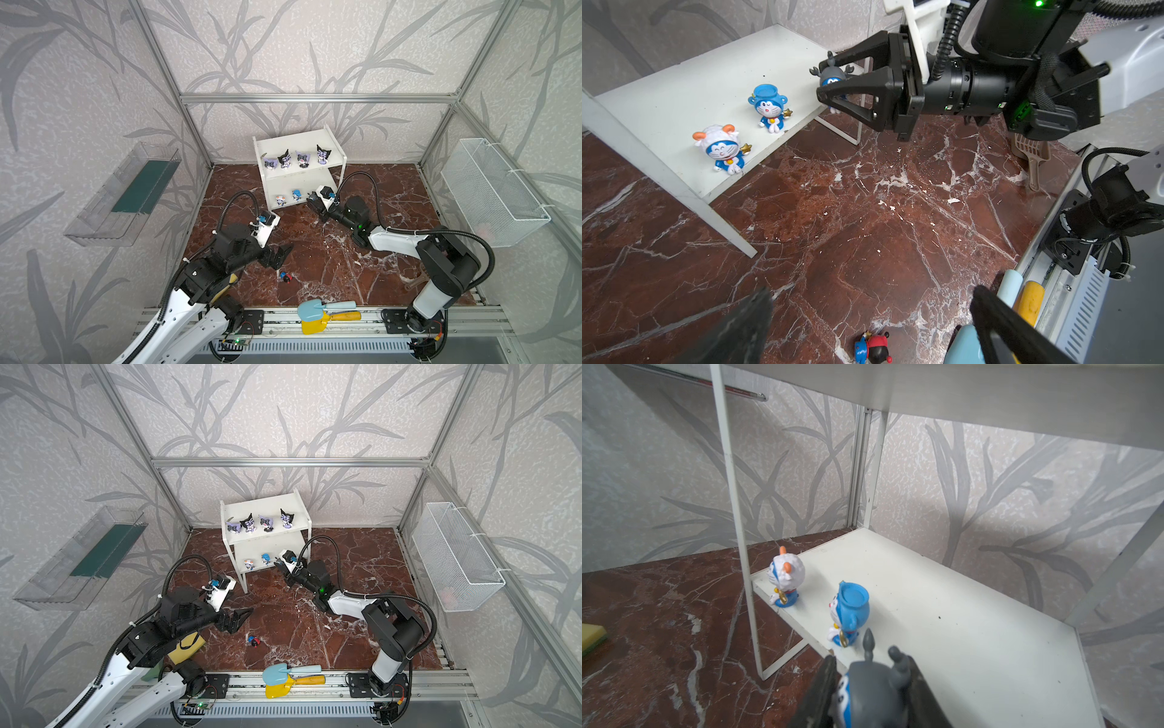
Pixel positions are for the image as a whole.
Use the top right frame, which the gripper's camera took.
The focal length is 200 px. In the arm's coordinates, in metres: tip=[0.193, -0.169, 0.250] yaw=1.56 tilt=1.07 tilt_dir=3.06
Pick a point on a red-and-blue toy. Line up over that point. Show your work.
Red-and-blue toy: at (873, 348)
Going straight down, the gripper lands at: (848, 321)
Error right in the picture ≈ 0.033 m
Error up in the picture ≈ -0.029 m
Picture right, in the arm's axes = (cos(yaw), sin(yaw)) = (cos(1.56), sin(1.56)) = (0.011, 1.000)
Picture up, in the arm's axes = (-sin(yaw), cos(yaw)) = (-1.000, 0.011)
Move = error right × picture right + error up × picture up = 0.033 × (0.011, 1.000) + (-0.029) × (-1.000, 0.011) = (0.029, 0.033) m
Target = tip + move = (0.193, -0.169) + (0.029, 0.033) = (0.222, -0.136) m
Length of the move = √(0.029² + 0.033²) = 0.044 m
Already lined up (within 0.02 m)? 0.044 ≥ 0.02, so no
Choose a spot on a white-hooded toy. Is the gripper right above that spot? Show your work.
White-hooded toy: at (722, 148)
Going straight down, the gripper lands at: (848, 321)
Error right in the picture ≈ -0.126 m
Error up in the picture ≈ 0.117 m
Picture right, in the arm's axes = (cos(yaw), sin(yaw)) = (cos(1.56), sin(1.56)) = (0.011, 1.000)
Picture up, in the arm's axes = (-sin(yaw), cos(yaw)) = (-1.000, 0.011)
Move = error right × picture right + error up × picture up = -0.126 × (0.011, 1.000) + 0.117 × (-1.000, 0.011) = (-0.118, -0.125) m
Target = tip + move = (0.193, -0.169) + (-0.118, -0.125) = (0.075, -0.294) m
Length of the move = √((-0.118)² + (-0.125)²) = 0.172 m
Lined up (within 0.02 m)? 0.172 ≥ 0.02, so no
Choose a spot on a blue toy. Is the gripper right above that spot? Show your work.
Blue toy: at (769, 107)
Going straight down, the gripper lands at: (848, 321)
Error right in the picture ≈ -0.101 m
Error up in the picture ≈ 0.174 m
Picture right, in the arm's axes = (cos(yaw), sin(yaw)) = (cos(1.56), sin(1.56)) = (0.011, 1.000)
Picture up, in the arm's axes = (-sin(yaw), cos(yaw)) = (-1.000, 0.011)
Move = error right × picture right + error up × picture up = -0.101 × (0.011, 1.000) + 0.174 × (-1.000, 0.011) = (-0.175, -0.099) m
Target = tip + move = (0.193, -0.169) + (-0.175, -0.099) = (0.018, -0.268) m
Length of the move = √((-0.175)² + (-0.099)²) = 0.201 m
Lined up (within 0.02 m)? 0.201 ≥ 0.02, so no
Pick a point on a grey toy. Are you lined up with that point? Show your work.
Grey toy: at (832, 77)
Going straight down, the gripper lands at: (848, 321)
Error right in the picture ≈ -0.036 m
Error up in the picture ≈ 0.192 m
Picture right, in the arm's axes = (cos(yaw), sin(yaw)) = (cos(1.56), sin(1.56)) = (0.011, 1.000)
Picture up, in the arm's axes = (-sin(yaw), cos(yaw)) = (-1.000, 0.011)
Move = error right × picture right + error up × picture up = -0.036 × (0.011, 1.000) + 0.192 × (-1.000, 0.011) = (-0.192, -0.034) m
Target = tip + move = (0.193, -0.169) + (-0.192, -0.034) = (0.001, -0.203) m
Length of the move = √((-0.192)² + (-0.034)²) = 0.195 m
Lined up (within 0.02 m)? 0.195 ≥ 0.02, so no
